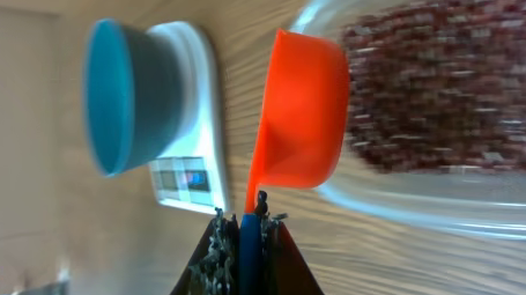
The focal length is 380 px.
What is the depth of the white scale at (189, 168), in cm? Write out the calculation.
Real span ~ 21.4 cm
Edge pixels: (176, 22), (191, 209)
Span in pixels = sqrt((191 - 176)**2 + (209 - 22)**2) = 188 px
Distance = focal length * real span / span in pixels = 380 * 21.4 / 188 = 43.3 cm
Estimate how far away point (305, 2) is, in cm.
30.8
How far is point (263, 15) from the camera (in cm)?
35.1
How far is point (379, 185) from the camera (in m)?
0.236
